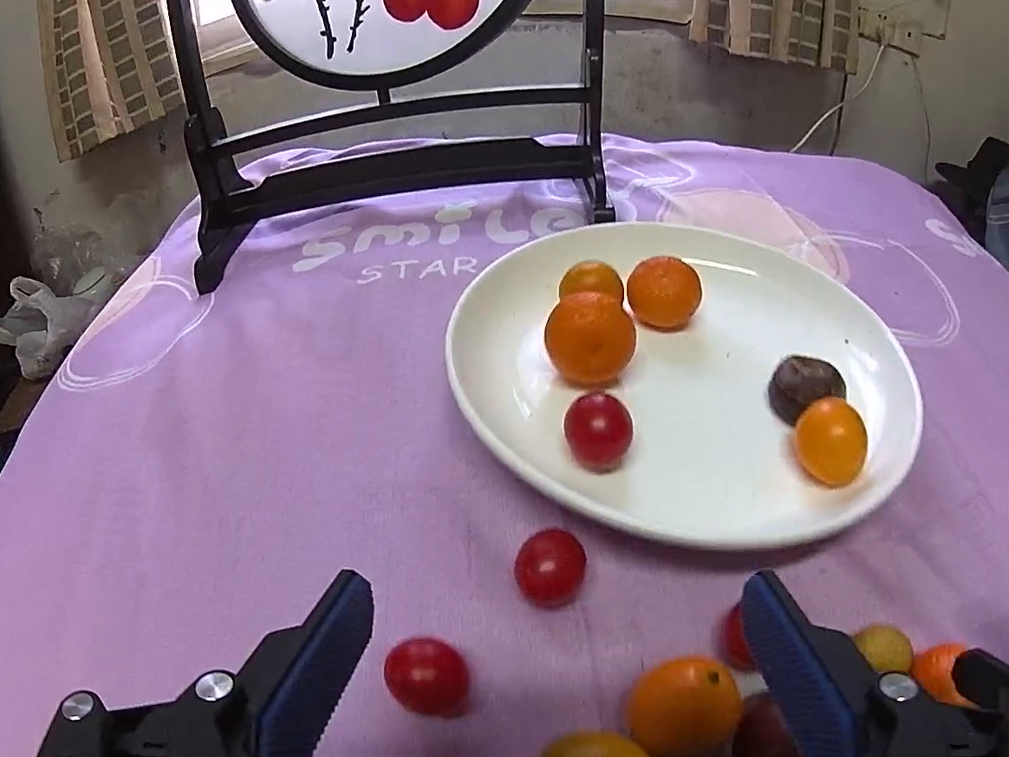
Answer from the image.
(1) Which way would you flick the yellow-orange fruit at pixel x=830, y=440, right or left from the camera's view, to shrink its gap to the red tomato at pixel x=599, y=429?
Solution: left
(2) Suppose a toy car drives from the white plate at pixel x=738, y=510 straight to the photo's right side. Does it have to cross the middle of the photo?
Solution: no
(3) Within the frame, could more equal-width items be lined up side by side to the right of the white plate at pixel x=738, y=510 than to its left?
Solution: no
